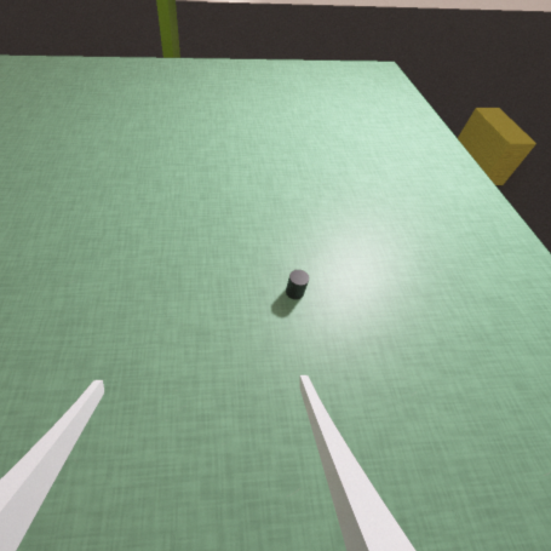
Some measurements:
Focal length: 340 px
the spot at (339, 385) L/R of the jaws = right
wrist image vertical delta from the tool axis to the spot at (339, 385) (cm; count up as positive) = -12
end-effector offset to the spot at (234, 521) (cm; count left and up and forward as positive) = -1, -18, 10
